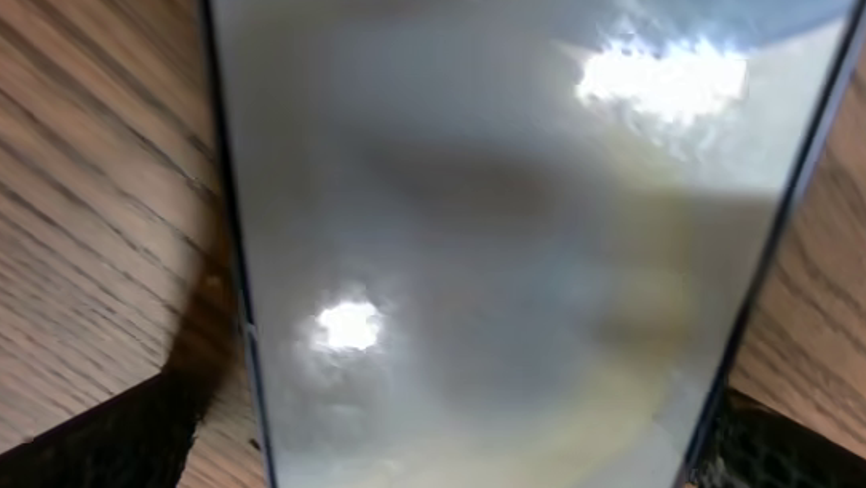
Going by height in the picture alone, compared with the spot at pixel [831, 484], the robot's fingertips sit higher.
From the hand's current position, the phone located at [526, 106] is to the right.
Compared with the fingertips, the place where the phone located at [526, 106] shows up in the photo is higher.
